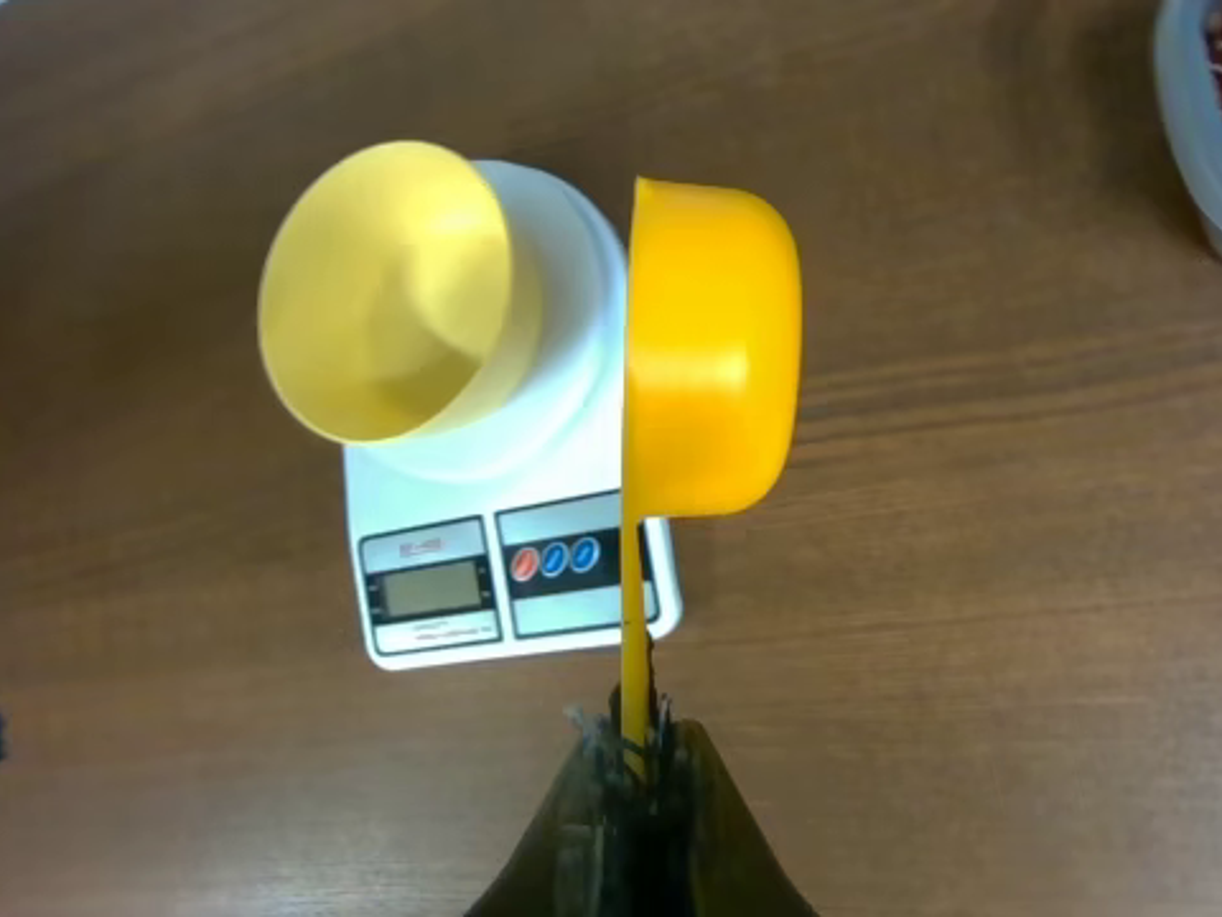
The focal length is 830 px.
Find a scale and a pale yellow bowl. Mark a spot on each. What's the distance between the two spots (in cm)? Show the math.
Scale: pixel (487, 497), depth ≈ 36.2 cm
Pale yellow bowl: pixel (400, 281), depth ≈ 36.7 cm
Gap in the image plane ≈ 10.4 cm
Depth gap = 36.7 - 36.2 = 0.5 cm
Straight-line distance = √(gap in the image plane² + depth gap²) = √(10.4² + 0.5²) = 10.4 cm
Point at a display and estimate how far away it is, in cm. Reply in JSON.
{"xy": [423, 589], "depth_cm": 37.2}
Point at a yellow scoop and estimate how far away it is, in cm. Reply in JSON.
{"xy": [711, 319], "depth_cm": 13.0}
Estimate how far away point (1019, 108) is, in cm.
32.5
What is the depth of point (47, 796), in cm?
46.6
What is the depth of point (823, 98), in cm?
35.4
